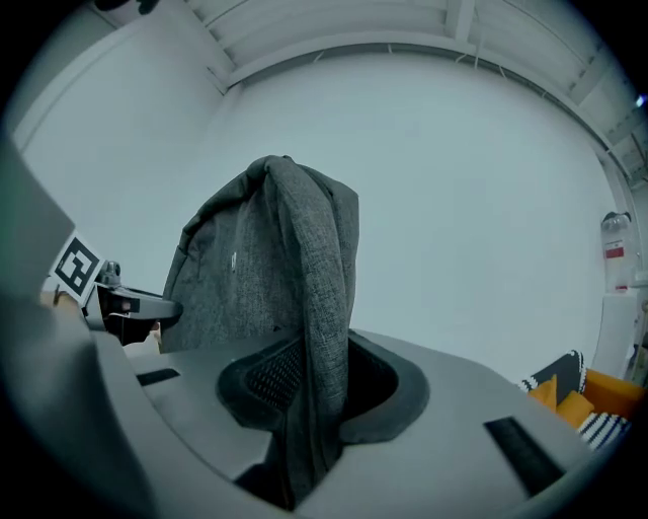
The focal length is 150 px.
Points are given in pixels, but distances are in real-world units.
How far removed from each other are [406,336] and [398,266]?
214 millimetres

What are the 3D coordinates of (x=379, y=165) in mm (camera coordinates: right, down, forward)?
(209, -337, 507)

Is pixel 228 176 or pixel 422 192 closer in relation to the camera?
pixel 422 192

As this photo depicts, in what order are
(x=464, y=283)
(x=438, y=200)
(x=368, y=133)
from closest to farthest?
1. (x=464, y=283)
2. (x=438, y=200)
3. (x=368, y=133)

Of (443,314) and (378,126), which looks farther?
(378,126)

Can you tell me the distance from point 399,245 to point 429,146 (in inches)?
18.71

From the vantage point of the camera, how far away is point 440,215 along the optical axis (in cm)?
43.9

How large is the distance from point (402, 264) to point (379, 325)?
20.0 centimetres

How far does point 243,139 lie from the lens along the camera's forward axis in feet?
2.380

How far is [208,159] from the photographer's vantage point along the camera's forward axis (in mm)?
742

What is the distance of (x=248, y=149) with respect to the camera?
69.9cm

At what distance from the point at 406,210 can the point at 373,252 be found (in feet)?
0.613

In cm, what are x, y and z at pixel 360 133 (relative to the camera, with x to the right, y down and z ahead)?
(16.2, -52.6, 54.7)

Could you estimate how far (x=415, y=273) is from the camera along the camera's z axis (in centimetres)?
42.0

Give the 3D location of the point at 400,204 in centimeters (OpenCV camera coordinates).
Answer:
(25.9, -17.3, 46.9)

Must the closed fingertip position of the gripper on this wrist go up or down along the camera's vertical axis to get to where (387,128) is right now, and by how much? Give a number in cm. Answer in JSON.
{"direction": "up", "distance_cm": 60.5}

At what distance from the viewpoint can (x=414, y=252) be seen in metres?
0.431

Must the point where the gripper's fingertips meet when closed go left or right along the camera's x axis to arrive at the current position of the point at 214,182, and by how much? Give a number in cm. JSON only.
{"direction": "left", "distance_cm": 60.6}

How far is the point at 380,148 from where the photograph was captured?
51.7 centimetres

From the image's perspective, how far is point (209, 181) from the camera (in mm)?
717

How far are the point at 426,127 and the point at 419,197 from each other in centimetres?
42.1

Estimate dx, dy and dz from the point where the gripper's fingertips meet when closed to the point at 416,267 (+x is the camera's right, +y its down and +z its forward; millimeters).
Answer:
(290, -19, 316)

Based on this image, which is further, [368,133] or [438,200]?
[368,133]

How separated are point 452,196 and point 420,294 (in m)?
0.379

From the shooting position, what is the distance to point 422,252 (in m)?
0.426

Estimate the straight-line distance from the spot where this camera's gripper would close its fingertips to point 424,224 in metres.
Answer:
0.503

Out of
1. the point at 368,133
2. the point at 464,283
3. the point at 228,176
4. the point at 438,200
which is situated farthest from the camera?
the point at 228,176
